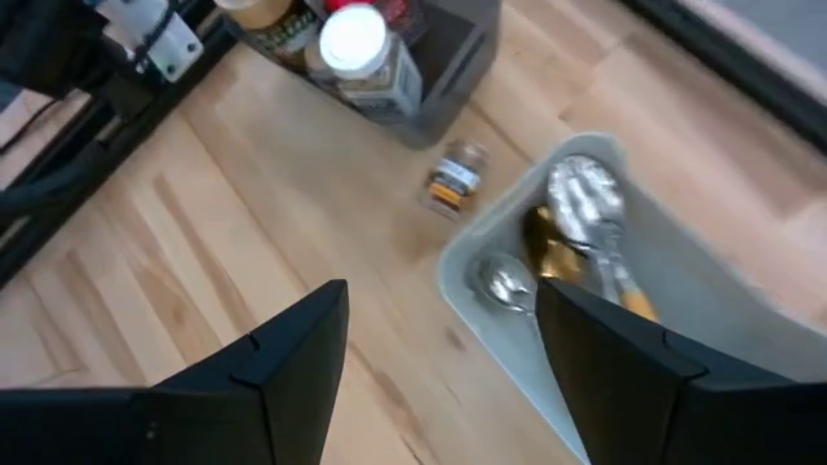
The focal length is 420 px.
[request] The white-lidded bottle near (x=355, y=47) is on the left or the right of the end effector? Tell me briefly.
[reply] Left.
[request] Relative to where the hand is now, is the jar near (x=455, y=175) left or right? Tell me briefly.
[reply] My answer: right.
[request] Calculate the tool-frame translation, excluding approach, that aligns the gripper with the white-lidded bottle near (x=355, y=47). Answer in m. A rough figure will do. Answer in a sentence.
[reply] Move 0.05 meters left and 0.07 meters up.
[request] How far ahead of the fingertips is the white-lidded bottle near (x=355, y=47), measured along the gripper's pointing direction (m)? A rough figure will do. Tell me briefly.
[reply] Still 0.19 meters.
